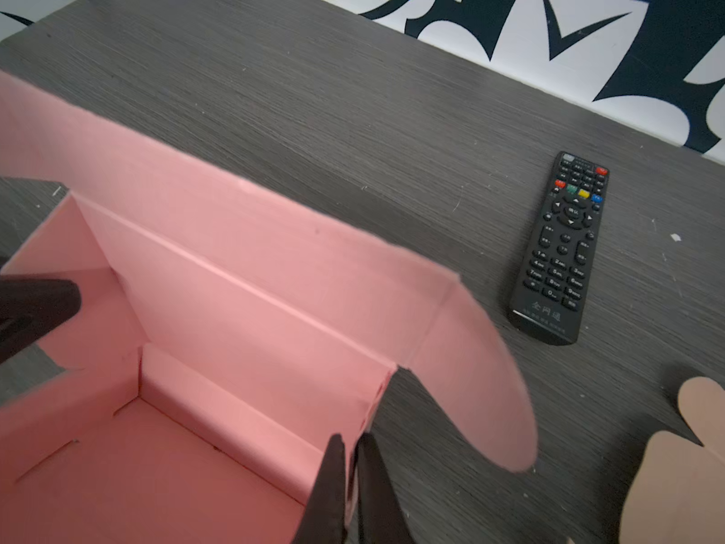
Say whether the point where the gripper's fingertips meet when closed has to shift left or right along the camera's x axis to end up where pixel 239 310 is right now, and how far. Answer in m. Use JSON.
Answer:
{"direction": "left", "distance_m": 0.042}

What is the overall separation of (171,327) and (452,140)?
0.927 feet

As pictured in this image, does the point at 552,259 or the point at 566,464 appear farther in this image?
the point at 552,259

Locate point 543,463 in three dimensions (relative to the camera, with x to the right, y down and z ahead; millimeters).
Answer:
(110, 110, 188)

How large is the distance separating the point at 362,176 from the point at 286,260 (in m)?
0.216

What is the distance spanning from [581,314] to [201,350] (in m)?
0.235

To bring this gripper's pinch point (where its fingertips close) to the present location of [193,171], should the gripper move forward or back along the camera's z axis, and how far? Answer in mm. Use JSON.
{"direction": "back", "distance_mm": 19}

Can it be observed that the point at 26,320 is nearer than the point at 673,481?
Yes

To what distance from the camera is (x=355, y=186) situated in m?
0.275

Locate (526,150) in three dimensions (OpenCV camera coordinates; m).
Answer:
(0.159, -0.111, 0.303)

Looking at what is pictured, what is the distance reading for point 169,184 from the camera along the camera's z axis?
0.082 metres

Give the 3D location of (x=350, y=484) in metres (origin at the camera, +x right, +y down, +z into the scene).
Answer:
(-0.003, 0.055, 0.083)

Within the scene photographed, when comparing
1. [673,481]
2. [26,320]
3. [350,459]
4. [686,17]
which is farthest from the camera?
[686,17]

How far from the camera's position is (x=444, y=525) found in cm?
17.3

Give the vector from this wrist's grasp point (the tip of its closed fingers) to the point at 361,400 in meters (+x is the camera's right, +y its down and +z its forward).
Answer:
(0.004, -0.008, 0.017)

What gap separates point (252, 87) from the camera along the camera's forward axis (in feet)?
1.080

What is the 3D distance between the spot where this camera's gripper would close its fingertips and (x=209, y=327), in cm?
8.0

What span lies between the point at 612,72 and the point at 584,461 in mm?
361

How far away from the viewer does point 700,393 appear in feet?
0.649

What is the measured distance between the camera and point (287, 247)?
0.076 meters

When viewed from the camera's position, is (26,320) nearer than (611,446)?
Yes

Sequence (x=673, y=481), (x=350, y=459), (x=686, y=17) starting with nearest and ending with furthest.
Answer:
(x=350, y=459)
(x=673, y=481)
(x=686, y=17)

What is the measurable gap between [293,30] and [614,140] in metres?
0.378

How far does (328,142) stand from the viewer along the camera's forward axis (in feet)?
0.977

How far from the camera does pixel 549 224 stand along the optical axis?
0.798 feet

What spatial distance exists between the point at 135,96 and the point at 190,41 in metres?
0.102

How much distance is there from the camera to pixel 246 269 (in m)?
0.092
